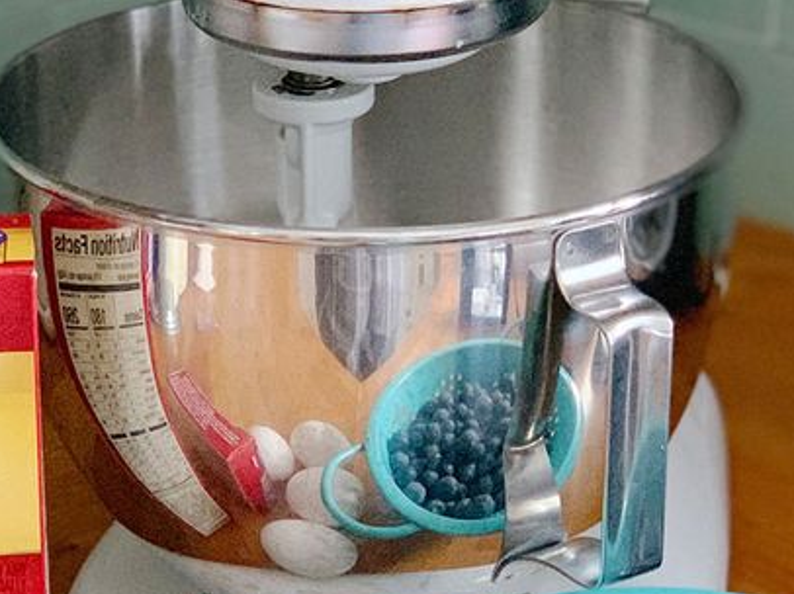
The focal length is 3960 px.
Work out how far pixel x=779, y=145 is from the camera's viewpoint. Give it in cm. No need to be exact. 153 cm
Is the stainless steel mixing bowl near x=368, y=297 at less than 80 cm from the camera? no
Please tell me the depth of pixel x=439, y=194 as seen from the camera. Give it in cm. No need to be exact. 130 cm
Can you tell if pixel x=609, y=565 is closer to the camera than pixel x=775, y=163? yes
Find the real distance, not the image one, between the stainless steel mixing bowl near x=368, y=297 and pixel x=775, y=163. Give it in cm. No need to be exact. 48 cm
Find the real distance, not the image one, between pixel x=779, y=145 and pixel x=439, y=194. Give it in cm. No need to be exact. 27 cm
